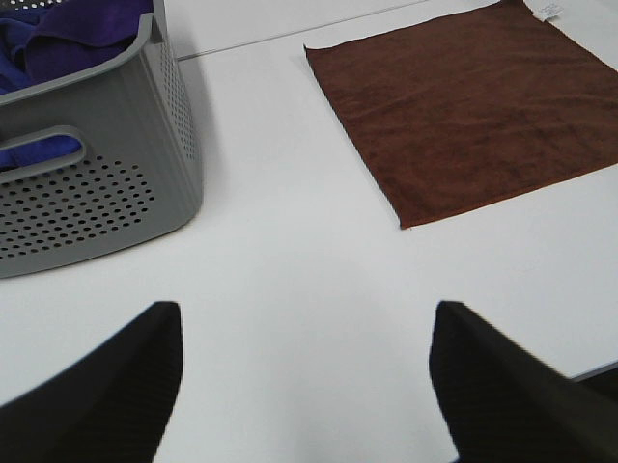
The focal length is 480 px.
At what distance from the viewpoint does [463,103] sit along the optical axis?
21.96 inches

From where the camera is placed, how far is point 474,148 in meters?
0.510

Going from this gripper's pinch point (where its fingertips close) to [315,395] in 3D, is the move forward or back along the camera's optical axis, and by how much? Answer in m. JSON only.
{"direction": "forward", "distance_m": 0.238}

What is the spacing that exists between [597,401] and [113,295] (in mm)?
427

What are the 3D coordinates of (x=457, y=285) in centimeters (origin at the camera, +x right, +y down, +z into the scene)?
(12.8, 6.4, 40.7)

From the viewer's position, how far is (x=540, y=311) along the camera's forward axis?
1.259ft

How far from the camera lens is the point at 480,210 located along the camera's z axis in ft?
1.496

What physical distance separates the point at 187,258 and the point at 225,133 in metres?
0.182

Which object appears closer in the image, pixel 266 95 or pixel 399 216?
pixel 399 216

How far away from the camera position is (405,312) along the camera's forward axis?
396 millimetres

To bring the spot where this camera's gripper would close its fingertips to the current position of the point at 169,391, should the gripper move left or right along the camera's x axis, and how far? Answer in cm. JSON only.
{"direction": "left", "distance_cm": 3.1}

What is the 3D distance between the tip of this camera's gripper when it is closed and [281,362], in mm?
274

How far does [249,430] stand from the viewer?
348 millimetres

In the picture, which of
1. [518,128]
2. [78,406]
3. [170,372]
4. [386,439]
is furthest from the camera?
[518,128]

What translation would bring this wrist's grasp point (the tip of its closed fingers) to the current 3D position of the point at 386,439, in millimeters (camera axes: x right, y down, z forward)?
(55, 128, 213)

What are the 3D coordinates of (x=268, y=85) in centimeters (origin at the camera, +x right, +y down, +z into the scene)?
(-5.0, -16.5, 62.9)

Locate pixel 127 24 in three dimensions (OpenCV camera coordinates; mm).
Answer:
(-199, -207, 535)

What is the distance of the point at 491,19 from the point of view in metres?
0.671

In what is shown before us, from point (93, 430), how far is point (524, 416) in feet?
0.220

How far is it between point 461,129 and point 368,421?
330mm

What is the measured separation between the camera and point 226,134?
0.573 metres

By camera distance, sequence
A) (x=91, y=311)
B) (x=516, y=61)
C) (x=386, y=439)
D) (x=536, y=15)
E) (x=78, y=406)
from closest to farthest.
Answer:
(x=78, y=406) → (x=386, y=439) → (x=91, y=311) → (x=516, y=61) → (x=536, y=15)

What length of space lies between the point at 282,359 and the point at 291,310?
0.044 m

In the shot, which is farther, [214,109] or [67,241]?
[214,109]

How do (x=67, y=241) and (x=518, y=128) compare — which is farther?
(x=518, y=128)

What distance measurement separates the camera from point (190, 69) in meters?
0.673

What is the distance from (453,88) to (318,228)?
10.28 inches
